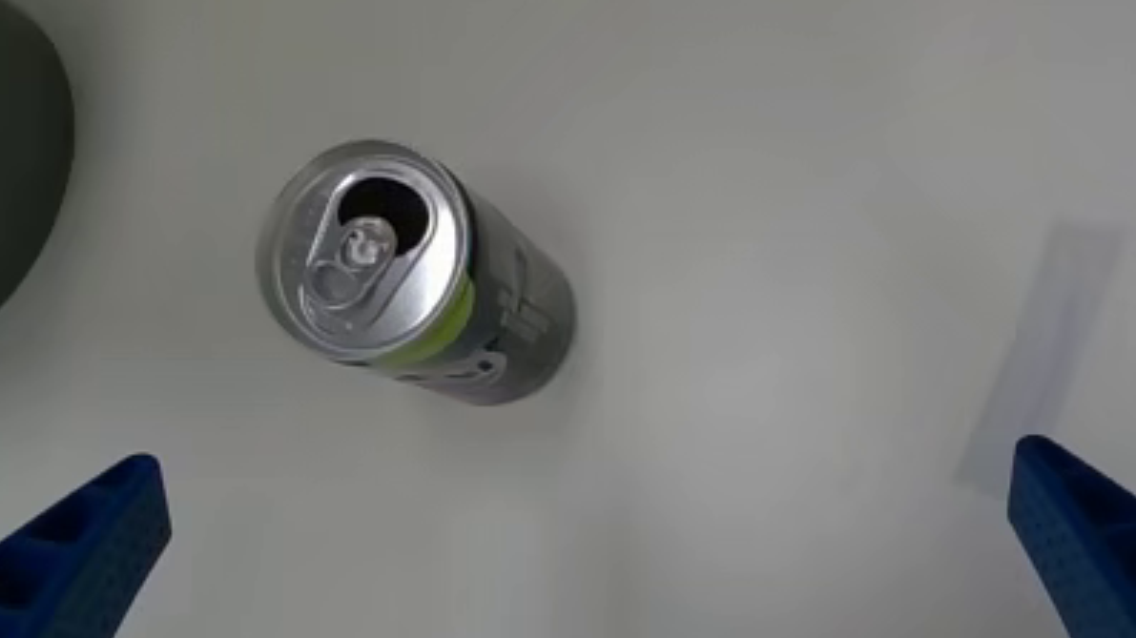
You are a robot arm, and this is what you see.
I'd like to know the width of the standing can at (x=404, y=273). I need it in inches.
1.9
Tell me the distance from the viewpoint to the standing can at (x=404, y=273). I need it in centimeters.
25.5
